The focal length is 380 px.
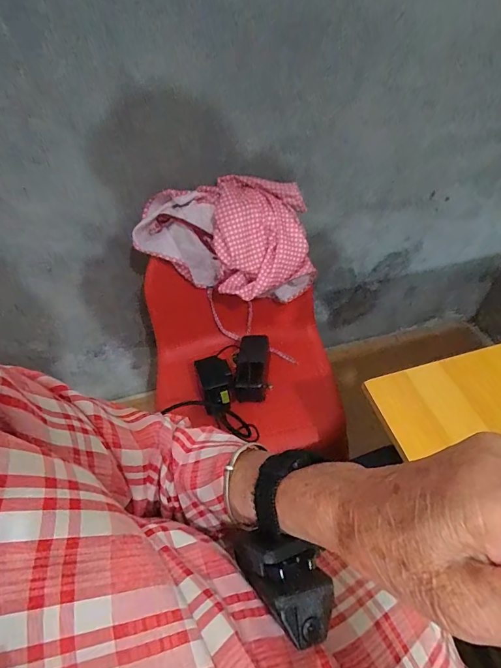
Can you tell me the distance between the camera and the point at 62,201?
659mm

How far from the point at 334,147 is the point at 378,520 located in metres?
0.72

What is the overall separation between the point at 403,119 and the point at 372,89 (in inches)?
3.45

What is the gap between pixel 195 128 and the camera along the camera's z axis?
2.129ft

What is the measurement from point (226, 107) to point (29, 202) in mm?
376

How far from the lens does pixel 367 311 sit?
3.470 feet

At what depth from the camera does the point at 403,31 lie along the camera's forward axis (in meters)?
0.59

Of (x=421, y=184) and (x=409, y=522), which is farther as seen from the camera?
(x=421, y=184)

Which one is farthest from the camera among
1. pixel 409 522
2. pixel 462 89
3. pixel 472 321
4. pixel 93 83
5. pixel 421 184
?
pixel 472 321

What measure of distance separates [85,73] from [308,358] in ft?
1.87

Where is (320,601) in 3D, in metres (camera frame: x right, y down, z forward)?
(0.035, 0.134, 0.189)

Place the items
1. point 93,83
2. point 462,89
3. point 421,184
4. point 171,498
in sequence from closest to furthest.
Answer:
point 171,498, point 93,83, point 462,89, point 421,184

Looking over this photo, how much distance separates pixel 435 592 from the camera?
0.13 meters

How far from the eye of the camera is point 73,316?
0.83 meters

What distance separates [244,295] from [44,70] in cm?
40.2

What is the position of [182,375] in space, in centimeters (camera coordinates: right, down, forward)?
(-14.8, 9.0, 81.3)

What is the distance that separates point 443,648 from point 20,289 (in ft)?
2.77

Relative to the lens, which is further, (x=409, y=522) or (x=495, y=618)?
(x=409, y=522)

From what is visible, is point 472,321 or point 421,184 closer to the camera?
point 421,184

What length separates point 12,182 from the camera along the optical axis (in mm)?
619

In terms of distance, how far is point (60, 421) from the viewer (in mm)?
204

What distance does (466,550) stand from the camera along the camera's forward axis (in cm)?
12.8

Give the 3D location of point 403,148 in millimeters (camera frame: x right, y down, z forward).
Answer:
(292, -354, 717)
